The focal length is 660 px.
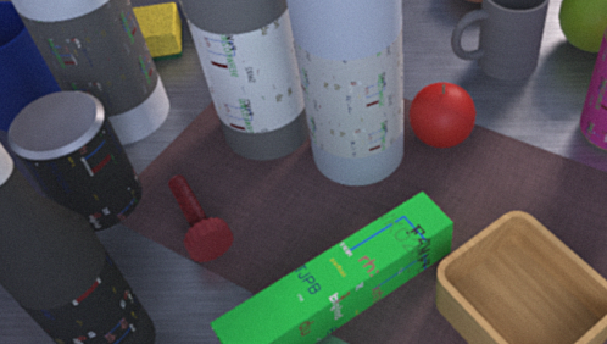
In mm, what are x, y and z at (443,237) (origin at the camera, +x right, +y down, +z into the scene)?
(113, 53, 525)

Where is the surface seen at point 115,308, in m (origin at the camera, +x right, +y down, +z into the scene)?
(-0.127, 0.092, 0.473)

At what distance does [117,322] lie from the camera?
48.2 centimetres

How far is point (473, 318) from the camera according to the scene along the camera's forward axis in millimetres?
467

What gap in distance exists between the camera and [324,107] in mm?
539

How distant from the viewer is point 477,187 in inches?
23.24

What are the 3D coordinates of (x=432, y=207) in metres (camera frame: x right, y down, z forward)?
(0.105, 0.030, 0.529)

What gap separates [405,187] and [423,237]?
0.315 feet

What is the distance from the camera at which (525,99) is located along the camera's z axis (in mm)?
652

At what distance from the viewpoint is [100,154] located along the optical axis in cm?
55.5

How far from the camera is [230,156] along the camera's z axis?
0.65 m

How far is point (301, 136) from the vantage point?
641mm

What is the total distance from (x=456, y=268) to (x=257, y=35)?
0.24 metres

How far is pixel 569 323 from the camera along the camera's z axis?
49.5 centimetres
